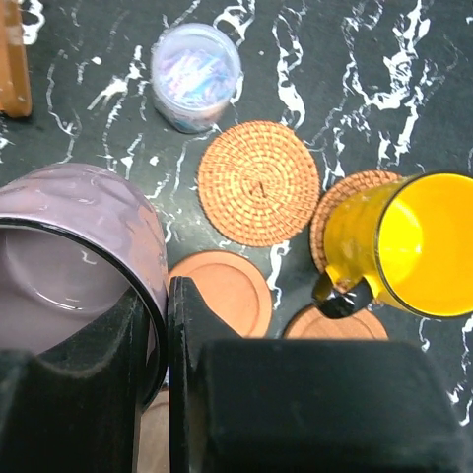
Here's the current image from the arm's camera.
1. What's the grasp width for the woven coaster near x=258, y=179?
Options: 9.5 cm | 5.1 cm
9.5 cm
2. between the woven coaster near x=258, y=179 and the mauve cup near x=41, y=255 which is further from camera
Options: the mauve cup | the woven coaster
the woven coaster
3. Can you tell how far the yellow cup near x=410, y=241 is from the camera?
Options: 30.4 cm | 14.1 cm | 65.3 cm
30.4 cm
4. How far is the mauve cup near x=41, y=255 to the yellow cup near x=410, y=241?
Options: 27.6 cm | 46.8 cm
27.6 cm
